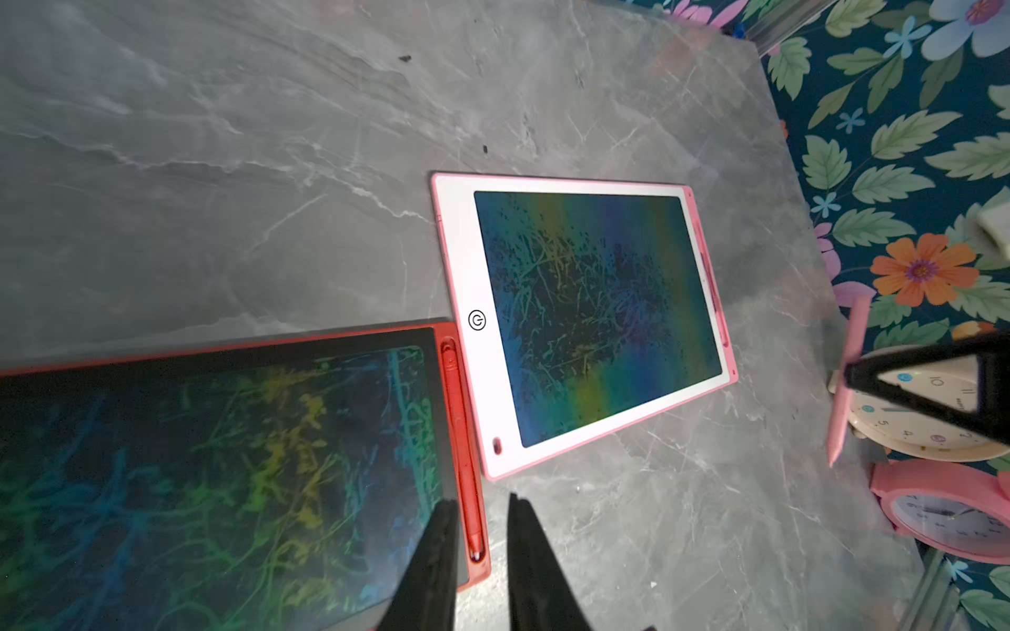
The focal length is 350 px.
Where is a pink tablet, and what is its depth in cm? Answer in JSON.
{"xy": [594, 336], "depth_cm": 27.2}
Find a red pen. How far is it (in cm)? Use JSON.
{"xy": [457, 410], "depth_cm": 21.4}
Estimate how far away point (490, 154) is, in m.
0.258
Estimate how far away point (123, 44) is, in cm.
17.3
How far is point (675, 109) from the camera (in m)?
0.379
